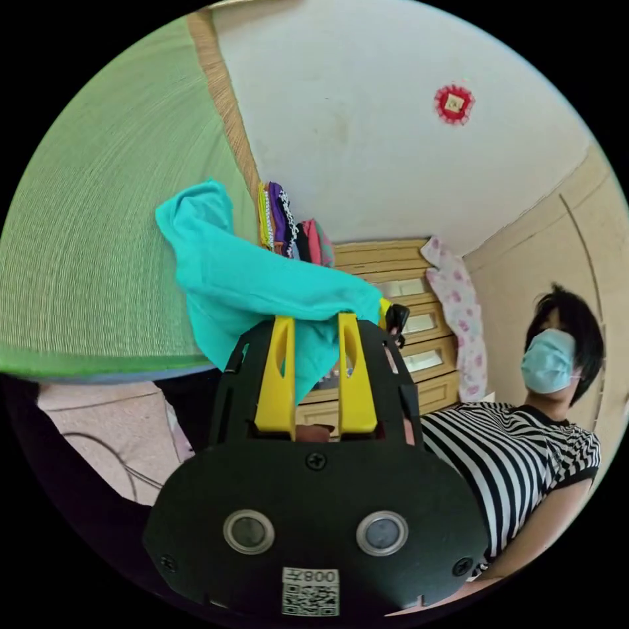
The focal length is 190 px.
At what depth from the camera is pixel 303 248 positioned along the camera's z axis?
1.28 m

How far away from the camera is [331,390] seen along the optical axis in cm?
160.0

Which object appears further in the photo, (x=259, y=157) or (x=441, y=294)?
(x=441, y=294)

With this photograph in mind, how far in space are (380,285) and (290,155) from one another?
4.484ft

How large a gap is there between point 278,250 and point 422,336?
156.6cm

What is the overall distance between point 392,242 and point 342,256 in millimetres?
582

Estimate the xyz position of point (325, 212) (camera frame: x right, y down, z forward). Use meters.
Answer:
(0.081, -0.798, 1.342)

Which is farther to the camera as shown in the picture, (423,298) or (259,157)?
(423,298)

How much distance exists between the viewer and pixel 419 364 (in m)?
1.65

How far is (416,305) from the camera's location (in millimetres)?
1718

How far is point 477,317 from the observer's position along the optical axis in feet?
5.12

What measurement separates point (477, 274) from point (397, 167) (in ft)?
7.18

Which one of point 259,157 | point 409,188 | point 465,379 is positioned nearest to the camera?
point 259,157

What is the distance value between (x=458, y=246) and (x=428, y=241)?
773mm

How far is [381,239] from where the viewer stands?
183.7 centimetres

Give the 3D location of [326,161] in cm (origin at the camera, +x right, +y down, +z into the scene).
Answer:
(6.5, -86.4, 85.2)

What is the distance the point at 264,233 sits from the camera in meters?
0.90

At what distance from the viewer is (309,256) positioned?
1.29m

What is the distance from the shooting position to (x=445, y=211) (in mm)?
1319

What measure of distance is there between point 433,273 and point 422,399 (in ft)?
4.26

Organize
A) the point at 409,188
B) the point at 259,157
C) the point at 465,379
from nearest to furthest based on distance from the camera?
1. the point at 259,157
2. the point at 409,188
3. the point at 465,379

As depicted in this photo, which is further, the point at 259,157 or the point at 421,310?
the point at 421,310

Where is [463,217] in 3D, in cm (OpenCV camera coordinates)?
(149.1, -99.5, 137.0)
